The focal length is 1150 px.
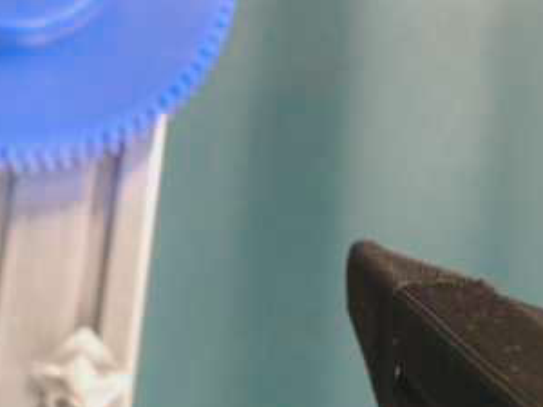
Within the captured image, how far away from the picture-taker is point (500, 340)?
119 mm

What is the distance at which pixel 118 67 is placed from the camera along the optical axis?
0.310m

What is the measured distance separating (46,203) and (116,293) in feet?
0.110

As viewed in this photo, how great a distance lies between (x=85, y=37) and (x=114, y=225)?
54mm

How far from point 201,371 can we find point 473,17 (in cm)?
14.8

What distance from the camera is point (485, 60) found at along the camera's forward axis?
1.226 feet

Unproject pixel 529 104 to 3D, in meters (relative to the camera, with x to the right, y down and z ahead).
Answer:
(0.081, -0.031, 0.370)

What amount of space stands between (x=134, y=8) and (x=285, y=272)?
0.088 m

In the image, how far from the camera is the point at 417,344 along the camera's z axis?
0.135 meters

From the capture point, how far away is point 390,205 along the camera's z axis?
0.350 meters

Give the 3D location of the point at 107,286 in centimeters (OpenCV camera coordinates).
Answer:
(-4.6, 2.3, 31.9)

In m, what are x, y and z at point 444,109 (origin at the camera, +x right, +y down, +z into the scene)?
(0.054, -0.029, 0.365)

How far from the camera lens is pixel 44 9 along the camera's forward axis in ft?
0.991

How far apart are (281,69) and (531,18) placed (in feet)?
0.280

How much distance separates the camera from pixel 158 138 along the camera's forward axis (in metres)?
0.333

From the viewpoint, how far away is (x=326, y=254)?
34.2 cm

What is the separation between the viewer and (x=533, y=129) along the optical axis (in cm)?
36.6

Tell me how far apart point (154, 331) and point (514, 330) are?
21.4 cm
